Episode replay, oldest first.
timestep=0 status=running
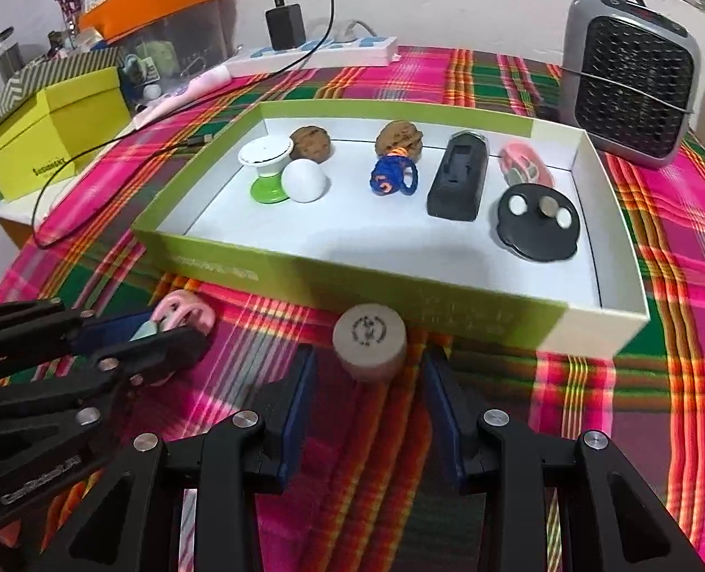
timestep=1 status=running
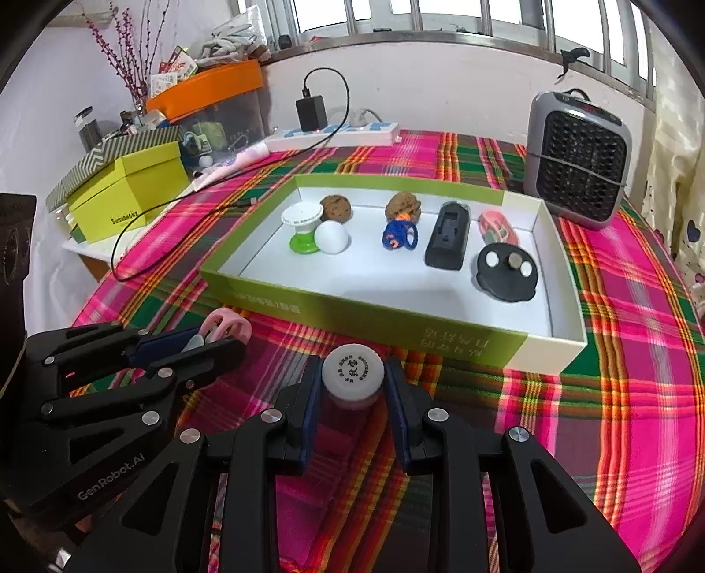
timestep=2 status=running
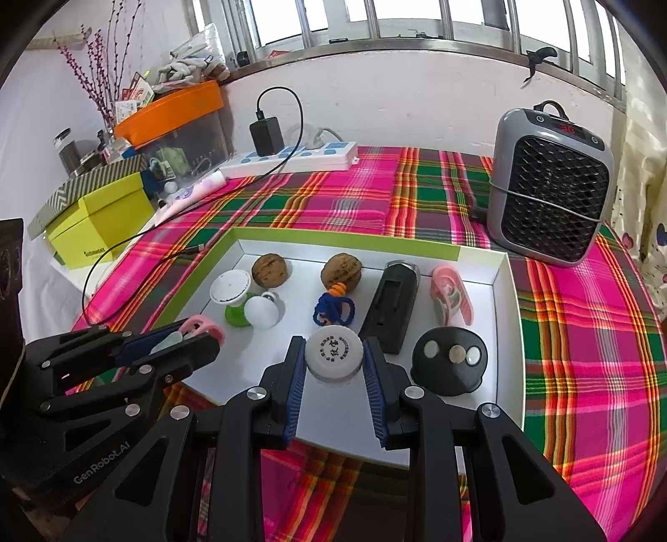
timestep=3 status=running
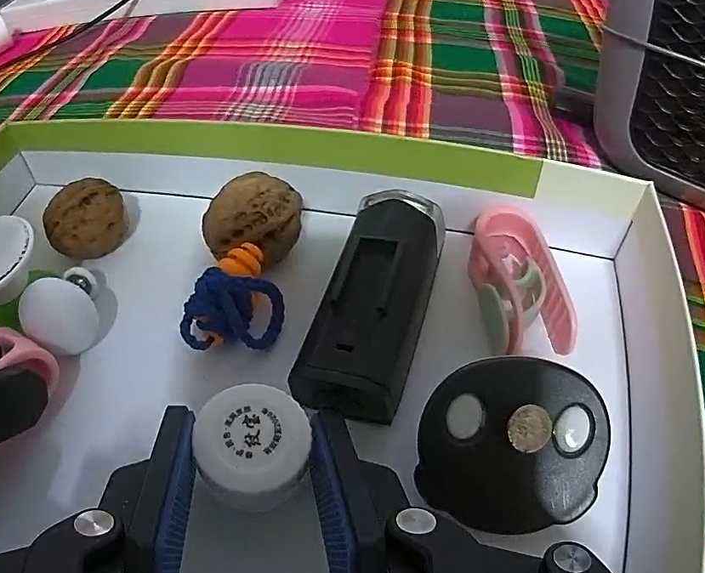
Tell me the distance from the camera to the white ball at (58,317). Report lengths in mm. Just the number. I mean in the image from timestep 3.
130
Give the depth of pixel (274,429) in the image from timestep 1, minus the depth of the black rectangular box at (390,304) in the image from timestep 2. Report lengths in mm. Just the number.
-88
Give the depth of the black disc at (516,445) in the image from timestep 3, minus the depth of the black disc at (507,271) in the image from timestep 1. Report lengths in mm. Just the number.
-46
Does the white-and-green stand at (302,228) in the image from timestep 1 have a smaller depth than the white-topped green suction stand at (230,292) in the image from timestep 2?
No
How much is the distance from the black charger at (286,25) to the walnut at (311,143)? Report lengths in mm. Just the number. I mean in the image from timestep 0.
301
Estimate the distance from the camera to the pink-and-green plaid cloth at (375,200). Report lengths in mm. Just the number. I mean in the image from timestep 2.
287
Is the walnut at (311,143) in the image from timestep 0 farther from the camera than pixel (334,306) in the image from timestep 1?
Yes
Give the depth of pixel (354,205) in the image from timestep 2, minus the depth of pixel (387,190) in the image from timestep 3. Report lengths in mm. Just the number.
124
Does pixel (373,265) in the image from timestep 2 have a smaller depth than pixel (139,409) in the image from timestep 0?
No
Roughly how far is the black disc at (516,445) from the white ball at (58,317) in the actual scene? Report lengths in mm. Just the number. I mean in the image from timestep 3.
123
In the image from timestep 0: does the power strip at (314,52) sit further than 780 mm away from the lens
No
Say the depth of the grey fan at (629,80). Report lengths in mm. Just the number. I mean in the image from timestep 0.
146
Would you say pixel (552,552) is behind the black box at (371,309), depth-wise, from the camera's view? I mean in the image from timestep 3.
No
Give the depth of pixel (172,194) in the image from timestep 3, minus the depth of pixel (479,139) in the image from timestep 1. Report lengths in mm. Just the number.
-205
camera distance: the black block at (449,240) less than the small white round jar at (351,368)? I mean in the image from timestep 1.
No
